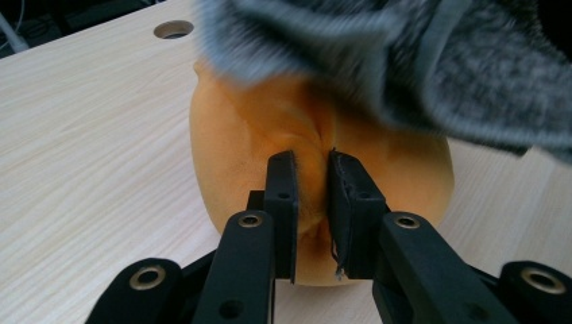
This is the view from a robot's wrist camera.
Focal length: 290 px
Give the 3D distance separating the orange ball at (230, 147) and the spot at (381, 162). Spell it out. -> six centimetres
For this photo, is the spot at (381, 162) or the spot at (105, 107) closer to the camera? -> the spot at (381, 162)
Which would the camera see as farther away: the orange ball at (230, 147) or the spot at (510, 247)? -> the spot at (510, 247)
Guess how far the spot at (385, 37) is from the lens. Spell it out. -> nine centimetres
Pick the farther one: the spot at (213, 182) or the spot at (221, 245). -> the spot at (213, 182)
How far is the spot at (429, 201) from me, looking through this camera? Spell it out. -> thirteen centimetres
